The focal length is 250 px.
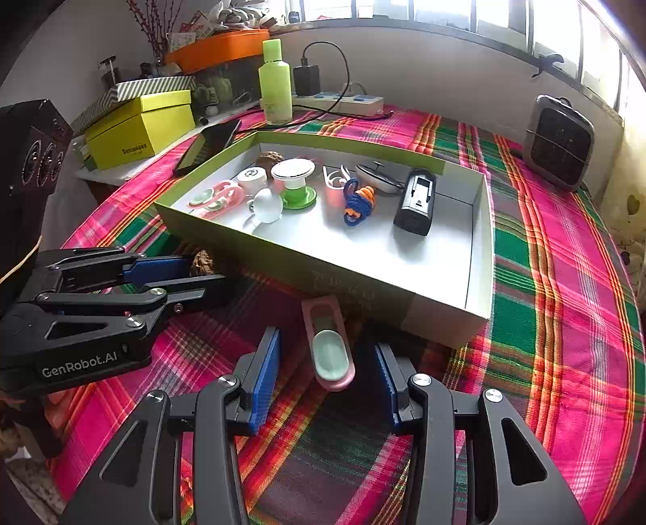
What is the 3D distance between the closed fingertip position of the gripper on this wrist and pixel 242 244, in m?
0.071

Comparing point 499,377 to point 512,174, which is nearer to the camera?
point 499,377

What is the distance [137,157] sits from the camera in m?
0.367

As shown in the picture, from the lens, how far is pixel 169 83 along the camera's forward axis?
327mm

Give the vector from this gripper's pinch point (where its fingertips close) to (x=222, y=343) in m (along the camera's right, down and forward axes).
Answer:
(-0.058, 0.005, 0.001)

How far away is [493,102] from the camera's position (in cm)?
35.0

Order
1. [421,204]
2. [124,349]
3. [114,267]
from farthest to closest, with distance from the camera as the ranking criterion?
[421,204]
[114,267]
[124,349]

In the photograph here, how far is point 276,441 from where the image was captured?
0.097 metres

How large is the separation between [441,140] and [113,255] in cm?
40.5

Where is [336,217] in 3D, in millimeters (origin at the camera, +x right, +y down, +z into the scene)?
(12, -41, 189)

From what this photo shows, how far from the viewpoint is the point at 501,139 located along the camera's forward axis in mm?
336

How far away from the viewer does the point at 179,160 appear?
287 millimetres

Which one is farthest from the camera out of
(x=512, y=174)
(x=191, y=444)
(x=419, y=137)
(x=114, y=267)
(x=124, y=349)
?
(x=419, y=137)

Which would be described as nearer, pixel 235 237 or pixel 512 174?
pixel 235 237

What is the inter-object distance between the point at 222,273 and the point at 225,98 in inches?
22.51

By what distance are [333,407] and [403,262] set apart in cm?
10.0

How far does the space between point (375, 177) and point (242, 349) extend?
0.152m

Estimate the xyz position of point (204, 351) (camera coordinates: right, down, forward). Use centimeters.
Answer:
(-6.8, 4.6, 12.7)

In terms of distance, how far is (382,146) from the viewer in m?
0.199

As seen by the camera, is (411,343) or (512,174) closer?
(411,343)

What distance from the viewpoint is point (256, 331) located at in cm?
13.5

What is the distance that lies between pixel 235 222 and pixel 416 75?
538 mm

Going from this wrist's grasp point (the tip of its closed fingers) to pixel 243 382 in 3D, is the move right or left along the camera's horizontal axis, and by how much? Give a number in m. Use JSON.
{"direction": "left", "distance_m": 0.028}

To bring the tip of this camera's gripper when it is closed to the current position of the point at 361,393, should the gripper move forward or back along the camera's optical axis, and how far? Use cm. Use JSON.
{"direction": "back", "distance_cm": 1.9}

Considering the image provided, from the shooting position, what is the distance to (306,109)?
408 millimetres

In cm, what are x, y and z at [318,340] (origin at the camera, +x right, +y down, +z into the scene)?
(-0.1, 3.1, 10.7)

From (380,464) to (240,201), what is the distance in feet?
0.711
